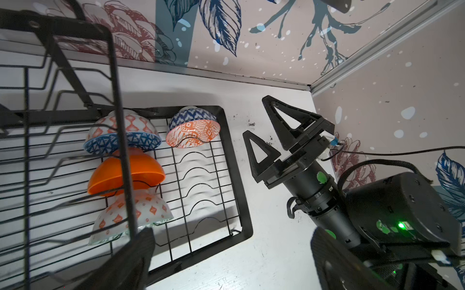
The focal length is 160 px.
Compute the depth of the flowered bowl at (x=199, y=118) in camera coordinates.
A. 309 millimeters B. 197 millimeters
A

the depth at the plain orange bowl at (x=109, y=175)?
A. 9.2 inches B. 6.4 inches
A

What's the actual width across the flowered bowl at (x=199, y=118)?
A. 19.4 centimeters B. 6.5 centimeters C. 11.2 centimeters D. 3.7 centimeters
C

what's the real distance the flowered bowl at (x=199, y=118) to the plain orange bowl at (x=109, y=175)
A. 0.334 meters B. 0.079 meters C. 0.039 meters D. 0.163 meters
D

